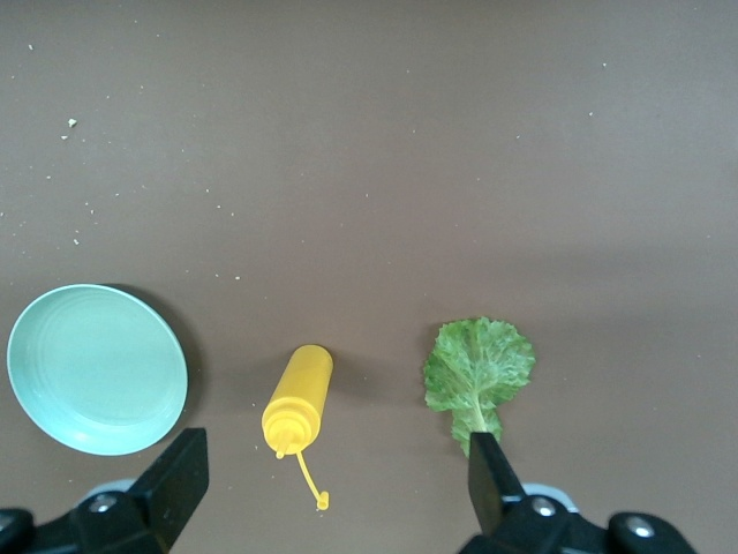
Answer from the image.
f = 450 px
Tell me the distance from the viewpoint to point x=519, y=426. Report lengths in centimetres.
50.4 centimetres
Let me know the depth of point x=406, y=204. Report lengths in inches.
18.1 inches
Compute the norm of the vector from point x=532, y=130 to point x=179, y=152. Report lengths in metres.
0.357 metres
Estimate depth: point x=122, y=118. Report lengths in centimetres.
45.1 centimetres
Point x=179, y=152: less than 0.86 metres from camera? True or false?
true
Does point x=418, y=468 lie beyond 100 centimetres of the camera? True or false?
false
